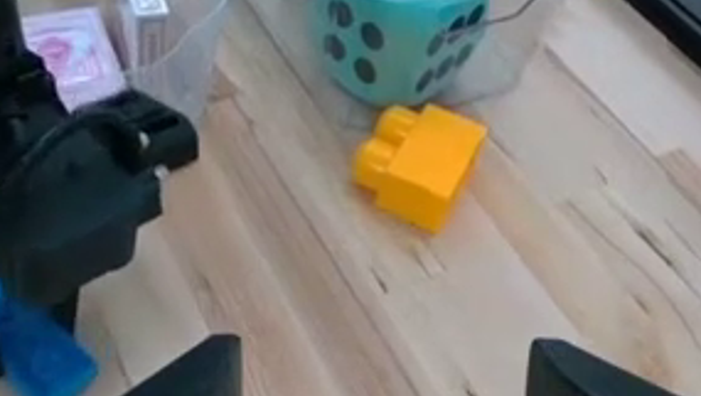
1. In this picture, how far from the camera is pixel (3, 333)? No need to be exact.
~346 mm.
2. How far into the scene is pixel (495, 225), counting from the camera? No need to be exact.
~466 mm.
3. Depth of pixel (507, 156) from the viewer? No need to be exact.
~505 mm.
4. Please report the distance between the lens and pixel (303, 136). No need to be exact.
~488 mm.
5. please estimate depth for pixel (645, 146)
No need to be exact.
~532 mm.
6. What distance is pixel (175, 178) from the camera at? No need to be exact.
~450 mm.
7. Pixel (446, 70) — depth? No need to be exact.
~502 mm.
